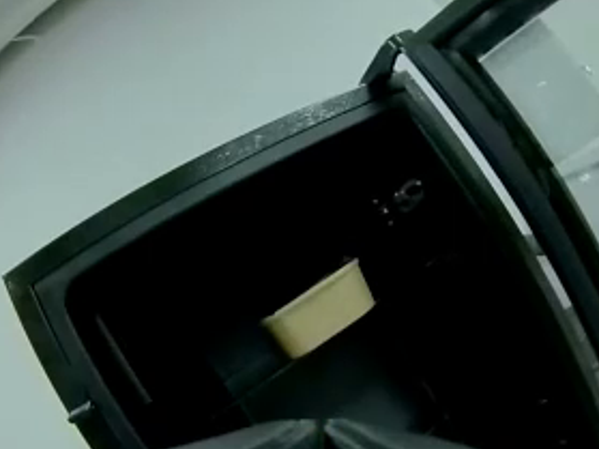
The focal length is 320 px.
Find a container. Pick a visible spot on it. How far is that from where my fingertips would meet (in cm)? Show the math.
Where the fingertips would meet: pixel (297, 415), depth: about 10.7 cm
Container: pixel (323, 312), depth: about 28.5 cm
Ahead = object depth - fingertip depth = 28.5 - 10.7 = 17.8 cm
Right of the fingertips: about 1.2 cm
Down from the fingertips: about -0.9 cm
Straight-line distance = sqrt(ahead^2 + right^2 + down^2) = sqrt(17.8^2 + 1.2^2 + (-0.9)^2) = 17.9 cm
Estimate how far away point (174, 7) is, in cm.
109.8
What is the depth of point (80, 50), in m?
1.075
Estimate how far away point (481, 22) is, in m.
0.197
